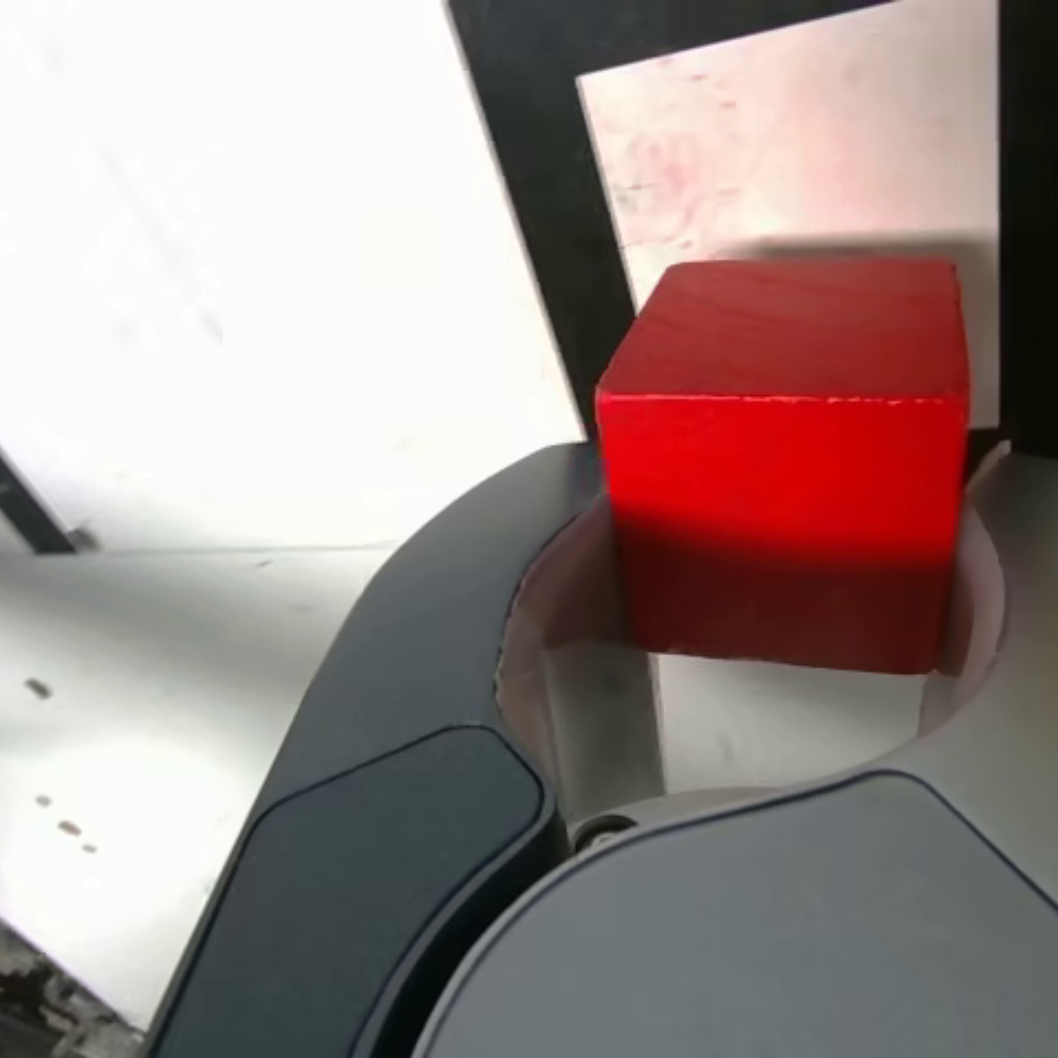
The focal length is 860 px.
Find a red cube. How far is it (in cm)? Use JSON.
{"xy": [785, 397], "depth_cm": 9.2}
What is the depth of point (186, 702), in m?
0.290
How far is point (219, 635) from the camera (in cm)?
26.0
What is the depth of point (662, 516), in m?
0.103
